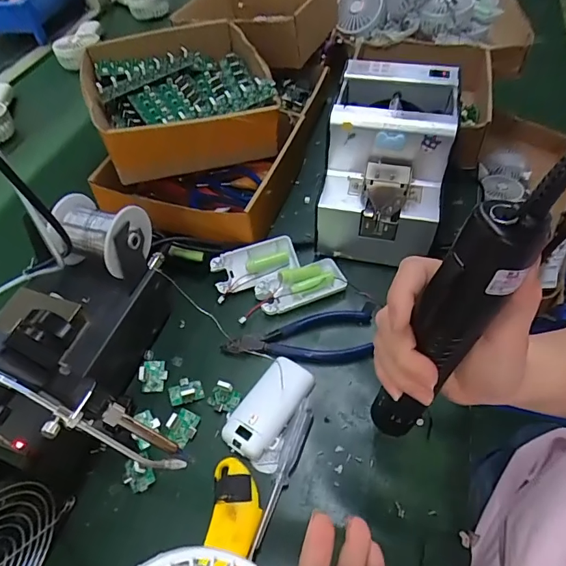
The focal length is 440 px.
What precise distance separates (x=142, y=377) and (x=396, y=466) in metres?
0.24

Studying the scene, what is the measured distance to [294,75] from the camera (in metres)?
0.66

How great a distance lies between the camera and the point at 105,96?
0.55m

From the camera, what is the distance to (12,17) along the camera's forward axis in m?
0.85

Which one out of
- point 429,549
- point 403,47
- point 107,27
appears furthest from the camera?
point 107,27

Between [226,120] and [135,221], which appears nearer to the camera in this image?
[135,221]

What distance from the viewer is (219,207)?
1.809ft

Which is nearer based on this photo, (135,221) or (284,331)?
(135,221)

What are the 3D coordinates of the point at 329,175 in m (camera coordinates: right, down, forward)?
(0.050, -0.116, 0.476)

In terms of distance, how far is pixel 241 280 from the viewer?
1.592 feet

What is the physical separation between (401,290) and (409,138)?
0.23 metres

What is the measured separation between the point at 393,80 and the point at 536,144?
2.603 feet

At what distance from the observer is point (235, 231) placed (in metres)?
0.50

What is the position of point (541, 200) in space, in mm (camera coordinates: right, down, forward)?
(121, -39, 207)

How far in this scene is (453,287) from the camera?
0.23 m

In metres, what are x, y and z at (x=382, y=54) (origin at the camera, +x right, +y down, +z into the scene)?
(0.165, -0.376, 0.727)

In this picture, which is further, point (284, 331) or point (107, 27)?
point (107, 27)

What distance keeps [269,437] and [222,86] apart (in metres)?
0.42

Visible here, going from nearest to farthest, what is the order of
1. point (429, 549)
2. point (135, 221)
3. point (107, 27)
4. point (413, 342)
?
point (413, 342) → point (429, 549) → point (135, 221) → point (107, 27)

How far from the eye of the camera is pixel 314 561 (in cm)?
22.0

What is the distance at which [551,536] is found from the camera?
0.932 feet

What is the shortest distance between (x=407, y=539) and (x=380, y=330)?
0.17 metres

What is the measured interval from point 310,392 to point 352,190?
212 mm
